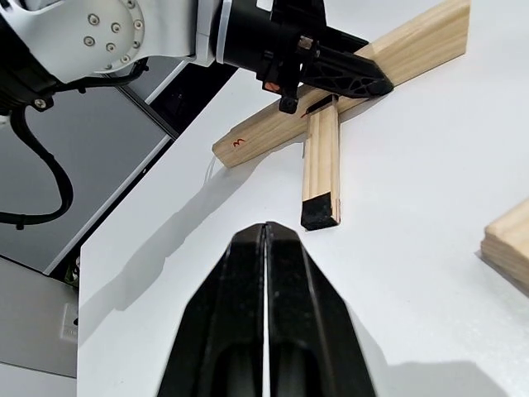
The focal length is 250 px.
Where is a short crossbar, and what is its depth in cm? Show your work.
Position in the image: (320, 161)
Edges: (304, 163), (339, 163)
Size in pixels = 339 - 304 = 35 px
Actual size ≈ 3.0 cm
Depth = focal length * actual size / size in pixels = 250 * 3.0 / 35 = 21.4 cm
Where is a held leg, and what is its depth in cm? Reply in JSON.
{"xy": [406, 46], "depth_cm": 19.2}
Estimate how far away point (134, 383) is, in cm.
21.0
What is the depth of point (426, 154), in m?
0.164
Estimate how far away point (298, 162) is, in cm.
24.3
